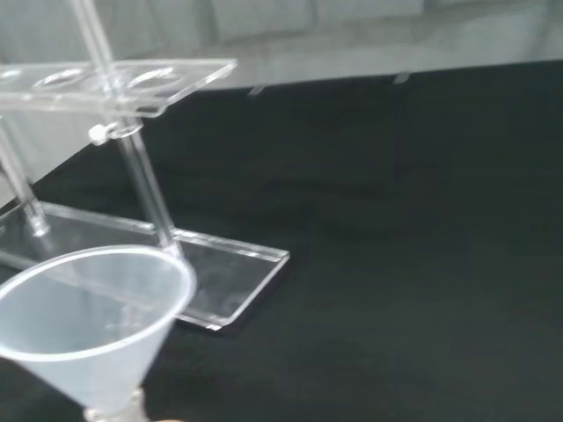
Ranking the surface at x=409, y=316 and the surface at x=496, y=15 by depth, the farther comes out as the surface at x=496, y=15.
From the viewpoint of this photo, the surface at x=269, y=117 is 80.5 centimeters away.
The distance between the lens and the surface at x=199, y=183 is 66.6 centimeters.
